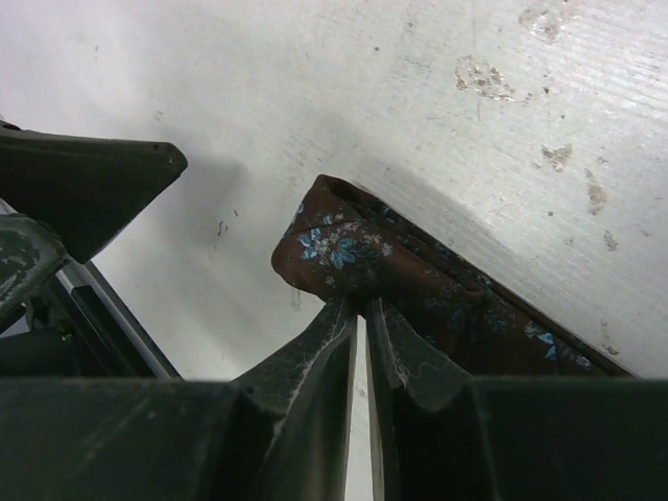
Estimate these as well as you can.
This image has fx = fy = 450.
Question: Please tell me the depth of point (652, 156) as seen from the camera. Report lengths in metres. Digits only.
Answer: 0.115

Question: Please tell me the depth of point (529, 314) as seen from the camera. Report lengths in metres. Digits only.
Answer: 0.140

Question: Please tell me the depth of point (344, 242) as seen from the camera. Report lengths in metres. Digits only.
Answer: 0.142

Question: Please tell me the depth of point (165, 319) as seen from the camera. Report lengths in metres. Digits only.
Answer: 0.297

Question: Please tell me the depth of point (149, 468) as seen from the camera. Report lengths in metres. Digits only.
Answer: 0.031

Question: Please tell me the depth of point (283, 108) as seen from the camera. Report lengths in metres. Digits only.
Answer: 0.204

